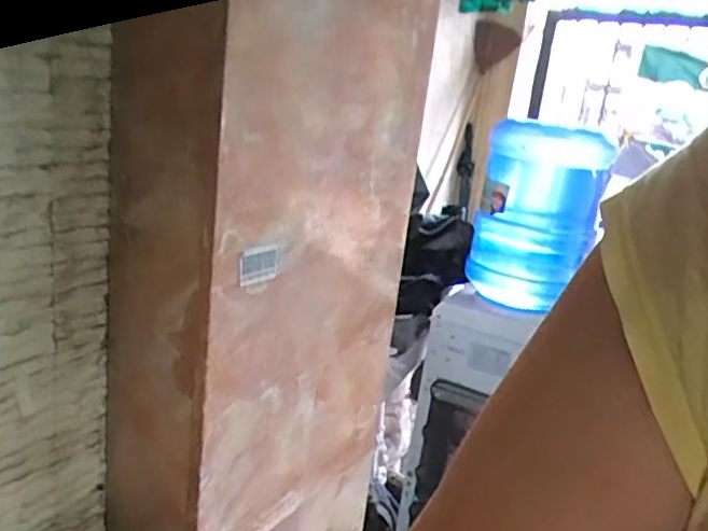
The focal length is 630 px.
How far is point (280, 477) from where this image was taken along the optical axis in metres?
0.820

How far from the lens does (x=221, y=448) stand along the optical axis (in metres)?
0.698

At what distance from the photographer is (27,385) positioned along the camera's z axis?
2.166 ft

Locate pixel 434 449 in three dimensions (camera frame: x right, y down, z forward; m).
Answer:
(0.192, 0.438, 1.492)

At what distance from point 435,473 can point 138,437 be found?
3.054 feet

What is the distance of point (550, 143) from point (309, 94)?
702 mm

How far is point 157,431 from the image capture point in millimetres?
695

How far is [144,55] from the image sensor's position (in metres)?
0.468

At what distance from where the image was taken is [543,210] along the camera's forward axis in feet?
3.955

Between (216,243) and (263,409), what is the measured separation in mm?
236

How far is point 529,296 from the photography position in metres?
1.267

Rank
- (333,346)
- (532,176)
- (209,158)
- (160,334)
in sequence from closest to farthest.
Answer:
(209,158) < (160,334) < (333,346) < (532,176)

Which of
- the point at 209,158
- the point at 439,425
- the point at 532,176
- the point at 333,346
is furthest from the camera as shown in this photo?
the point at 439,425

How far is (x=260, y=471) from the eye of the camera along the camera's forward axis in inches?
30.54

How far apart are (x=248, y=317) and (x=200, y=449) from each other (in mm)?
152

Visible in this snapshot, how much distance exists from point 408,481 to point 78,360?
979mm

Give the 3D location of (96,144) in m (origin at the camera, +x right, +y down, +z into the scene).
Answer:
(-0.272, -0.127, 0.663)

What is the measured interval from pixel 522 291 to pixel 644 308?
1.102m

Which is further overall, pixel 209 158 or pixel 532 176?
pixel 532 176

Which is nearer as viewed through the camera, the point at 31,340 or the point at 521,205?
the point at 31,340

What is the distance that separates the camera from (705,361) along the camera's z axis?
0.184 meters

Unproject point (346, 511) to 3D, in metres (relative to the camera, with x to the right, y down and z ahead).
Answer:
(-0.012, 0.405, 1.036)
